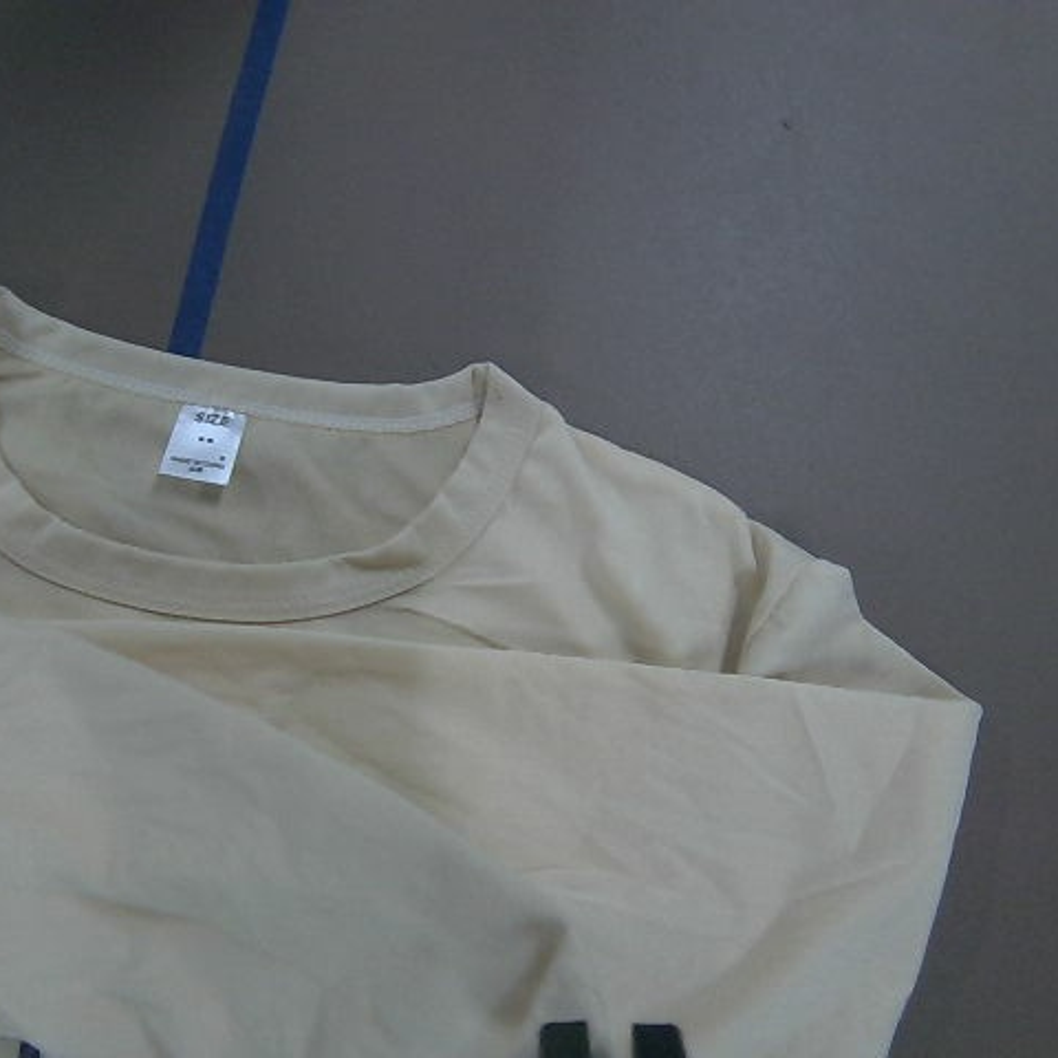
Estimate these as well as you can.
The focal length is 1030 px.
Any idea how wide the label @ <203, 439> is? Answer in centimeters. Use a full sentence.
The label @ <203, 439> measures 2 cm across.
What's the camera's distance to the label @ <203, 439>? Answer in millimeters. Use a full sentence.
The range from the camera to the label @ <203, 439> is 317 mm.
